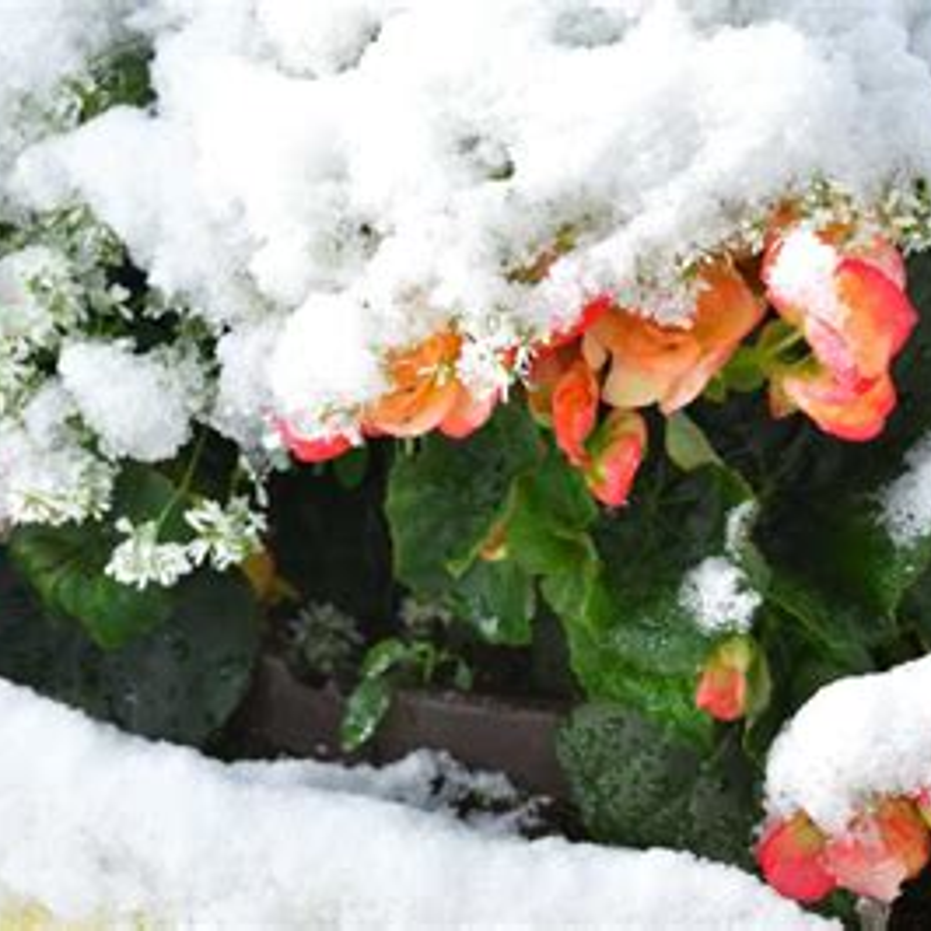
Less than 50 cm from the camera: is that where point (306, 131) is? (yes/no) no
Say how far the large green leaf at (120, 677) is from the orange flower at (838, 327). Roughly 32.7 cm.
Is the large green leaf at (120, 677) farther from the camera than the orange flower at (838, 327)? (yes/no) yes
